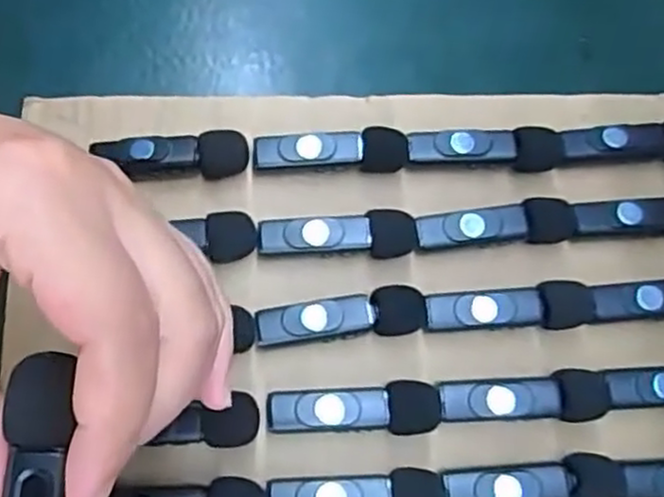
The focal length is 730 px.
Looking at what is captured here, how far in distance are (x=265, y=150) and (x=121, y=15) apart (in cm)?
9.9

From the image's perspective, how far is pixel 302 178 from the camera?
12.39 inches

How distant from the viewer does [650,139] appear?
12.66 inches

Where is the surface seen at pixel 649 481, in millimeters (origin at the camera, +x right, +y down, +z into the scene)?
(116, 86, 291)

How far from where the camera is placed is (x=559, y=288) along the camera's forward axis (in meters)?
0.302

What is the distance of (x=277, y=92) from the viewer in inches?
12.75

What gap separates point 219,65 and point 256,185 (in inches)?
2.41

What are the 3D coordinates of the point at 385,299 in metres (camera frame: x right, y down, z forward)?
(0.020, 0.020, 0.292)

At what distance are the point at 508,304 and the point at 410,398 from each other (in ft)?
0.176

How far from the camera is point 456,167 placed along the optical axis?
0.321 meters

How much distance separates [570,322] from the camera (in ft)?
0.994

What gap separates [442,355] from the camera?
0.994 feet

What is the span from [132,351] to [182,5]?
0.731ft

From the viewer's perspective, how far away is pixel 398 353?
0.297m

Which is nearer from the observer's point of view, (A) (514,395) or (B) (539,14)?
(A) (514,395)

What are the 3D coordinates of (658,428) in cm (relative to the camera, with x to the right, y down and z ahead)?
(12.4, 6.8, 29.9)

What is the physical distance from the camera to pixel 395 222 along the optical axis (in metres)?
0.299

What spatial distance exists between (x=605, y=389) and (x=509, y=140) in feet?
0.349

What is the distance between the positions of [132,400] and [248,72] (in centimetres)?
20.4
